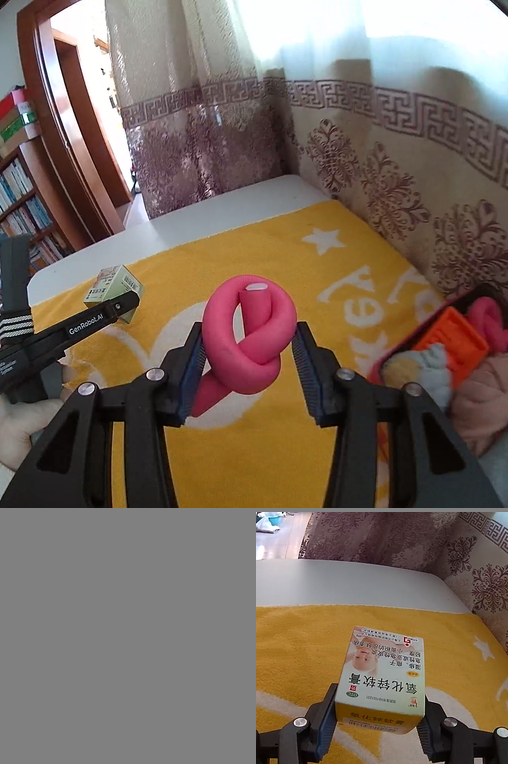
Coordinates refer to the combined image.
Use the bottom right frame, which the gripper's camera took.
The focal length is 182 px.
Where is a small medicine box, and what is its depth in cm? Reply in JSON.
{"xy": [385, 677], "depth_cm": 9.0}
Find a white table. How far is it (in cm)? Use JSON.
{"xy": [284, 580], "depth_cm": 26.1}
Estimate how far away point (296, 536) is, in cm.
191.4
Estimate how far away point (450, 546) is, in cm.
44.9
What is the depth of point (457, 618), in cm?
34.8
